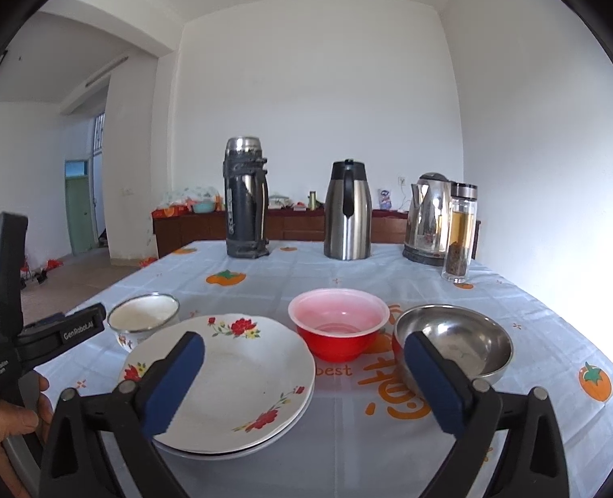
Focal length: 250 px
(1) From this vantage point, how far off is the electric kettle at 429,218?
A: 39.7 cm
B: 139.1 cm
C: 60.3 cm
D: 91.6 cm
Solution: C
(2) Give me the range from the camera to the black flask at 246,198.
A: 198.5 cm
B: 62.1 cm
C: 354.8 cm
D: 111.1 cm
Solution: B
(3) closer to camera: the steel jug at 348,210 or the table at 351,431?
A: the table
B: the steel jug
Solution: A
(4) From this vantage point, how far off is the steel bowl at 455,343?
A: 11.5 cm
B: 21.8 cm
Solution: B
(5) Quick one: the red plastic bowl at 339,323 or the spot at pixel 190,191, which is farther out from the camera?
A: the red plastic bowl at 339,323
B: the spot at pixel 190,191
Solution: B
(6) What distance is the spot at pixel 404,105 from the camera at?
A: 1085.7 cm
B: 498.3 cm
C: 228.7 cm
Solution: C
